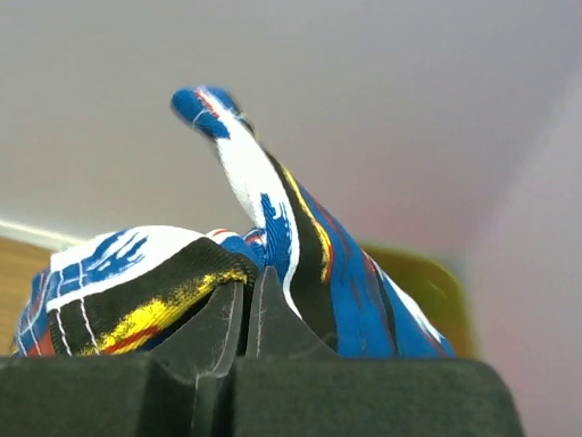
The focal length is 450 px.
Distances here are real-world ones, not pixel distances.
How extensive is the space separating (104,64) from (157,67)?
3.25 inches

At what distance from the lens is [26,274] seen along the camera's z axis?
0.840 m

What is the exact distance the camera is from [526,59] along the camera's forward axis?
534 mm

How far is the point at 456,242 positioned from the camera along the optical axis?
735 mm

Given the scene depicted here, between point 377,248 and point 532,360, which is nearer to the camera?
point 532,360

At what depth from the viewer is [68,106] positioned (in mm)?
687

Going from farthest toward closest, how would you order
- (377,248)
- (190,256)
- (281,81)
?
(377,248), (281,81), (190,256)

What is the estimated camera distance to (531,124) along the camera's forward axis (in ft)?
1.924

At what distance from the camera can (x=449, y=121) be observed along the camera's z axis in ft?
1.970

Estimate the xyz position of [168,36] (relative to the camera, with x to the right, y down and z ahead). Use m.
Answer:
(-0.163, -0.241, 0.584)

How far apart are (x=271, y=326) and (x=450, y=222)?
2.181 ft

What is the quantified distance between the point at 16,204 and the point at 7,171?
8.7 cm

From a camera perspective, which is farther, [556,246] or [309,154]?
[309,154]

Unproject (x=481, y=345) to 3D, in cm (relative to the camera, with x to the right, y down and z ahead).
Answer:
(29.5, 19.7, 70.1)

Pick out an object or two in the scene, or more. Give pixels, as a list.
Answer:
- cloth [247,239]

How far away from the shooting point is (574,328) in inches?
19.74

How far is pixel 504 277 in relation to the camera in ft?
2.234
